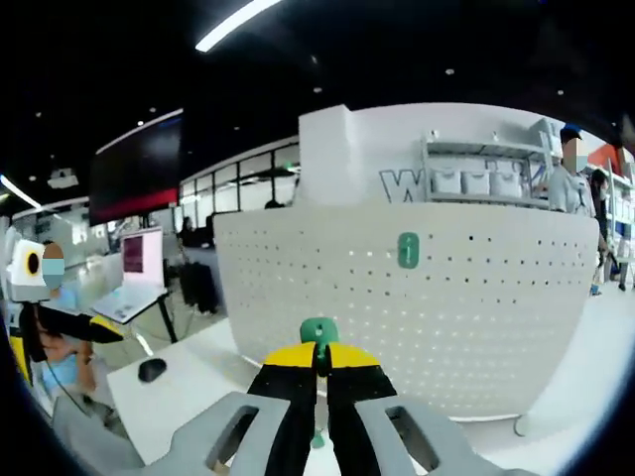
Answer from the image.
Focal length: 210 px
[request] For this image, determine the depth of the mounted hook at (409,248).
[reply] Roughly 23.9 centimeters
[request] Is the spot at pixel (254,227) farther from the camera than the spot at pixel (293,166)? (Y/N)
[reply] N
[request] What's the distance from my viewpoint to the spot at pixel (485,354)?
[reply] Roughly 19.9 centimeters
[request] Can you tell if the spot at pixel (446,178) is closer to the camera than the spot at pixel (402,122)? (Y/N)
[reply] Y
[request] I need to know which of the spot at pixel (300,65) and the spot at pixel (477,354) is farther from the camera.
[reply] The spot at pixel (300,65)
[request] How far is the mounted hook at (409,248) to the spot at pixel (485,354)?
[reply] Roughly 20.1 centimeters
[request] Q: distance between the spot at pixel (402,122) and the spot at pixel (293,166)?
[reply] Roughly 213.8 centimeters
